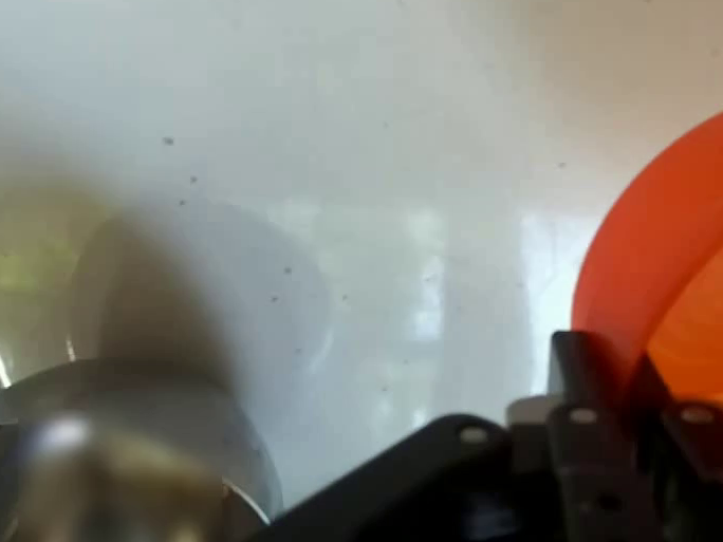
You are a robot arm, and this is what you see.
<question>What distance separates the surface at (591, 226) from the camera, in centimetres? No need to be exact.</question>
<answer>25 centimetres, roughly.</answer>
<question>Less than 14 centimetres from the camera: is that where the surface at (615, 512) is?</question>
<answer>yes</answer>
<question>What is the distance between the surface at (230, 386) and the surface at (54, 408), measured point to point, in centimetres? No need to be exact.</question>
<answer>Approximately 8 centimetres.</answer>
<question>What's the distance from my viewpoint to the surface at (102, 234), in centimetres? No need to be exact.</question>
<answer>Roughly 27 centimetres.</answer>
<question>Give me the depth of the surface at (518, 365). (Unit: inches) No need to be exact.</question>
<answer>The depth is 11 inches.</answer>
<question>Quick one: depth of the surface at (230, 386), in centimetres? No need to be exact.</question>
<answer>Approximately 31 centimetres.</answer>
